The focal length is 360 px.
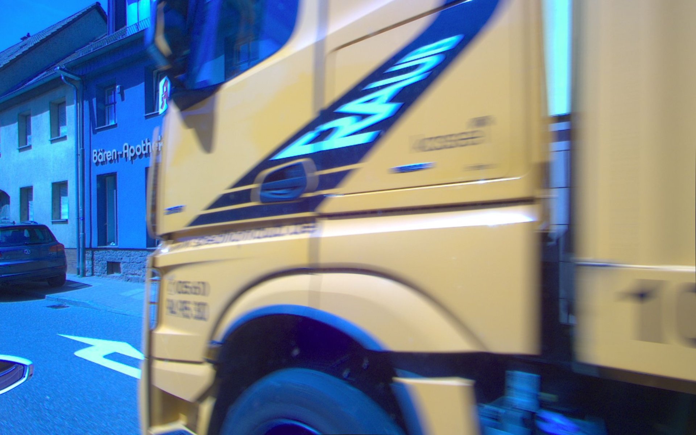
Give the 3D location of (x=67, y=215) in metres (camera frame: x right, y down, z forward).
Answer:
(-9.63, -0.30, 12.20)

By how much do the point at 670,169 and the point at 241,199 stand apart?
1.62 meters

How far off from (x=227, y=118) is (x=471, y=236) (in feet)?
4.02

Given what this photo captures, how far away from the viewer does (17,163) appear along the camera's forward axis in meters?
13.6

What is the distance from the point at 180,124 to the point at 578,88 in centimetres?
199

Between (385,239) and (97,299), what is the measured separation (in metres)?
8.44

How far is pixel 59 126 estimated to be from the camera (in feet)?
40.5

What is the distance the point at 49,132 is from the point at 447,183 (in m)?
15.7

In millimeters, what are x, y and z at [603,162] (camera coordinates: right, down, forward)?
(782, -180, 1091)

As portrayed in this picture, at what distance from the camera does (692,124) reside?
42.6 inches

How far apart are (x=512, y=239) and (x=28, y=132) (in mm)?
18038

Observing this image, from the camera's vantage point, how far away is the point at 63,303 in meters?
7.83

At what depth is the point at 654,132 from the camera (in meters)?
1.16

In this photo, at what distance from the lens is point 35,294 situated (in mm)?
8605

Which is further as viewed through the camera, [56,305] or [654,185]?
[56,305]

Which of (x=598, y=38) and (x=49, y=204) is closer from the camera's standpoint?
(x=598, y=38)

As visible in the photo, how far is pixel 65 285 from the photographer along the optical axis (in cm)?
941

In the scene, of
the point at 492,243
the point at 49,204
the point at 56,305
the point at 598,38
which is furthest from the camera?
the point at 49,204

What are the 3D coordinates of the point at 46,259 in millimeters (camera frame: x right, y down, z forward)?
(-7249, 815, 8543)

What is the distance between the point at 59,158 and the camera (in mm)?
11929

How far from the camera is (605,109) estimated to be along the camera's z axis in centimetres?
114

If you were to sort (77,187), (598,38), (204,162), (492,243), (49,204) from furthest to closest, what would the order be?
(49,204) → (77,187) → (204,162) → (492,243) → (598,38)

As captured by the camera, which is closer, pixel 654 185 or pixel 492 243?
pixel 654 185
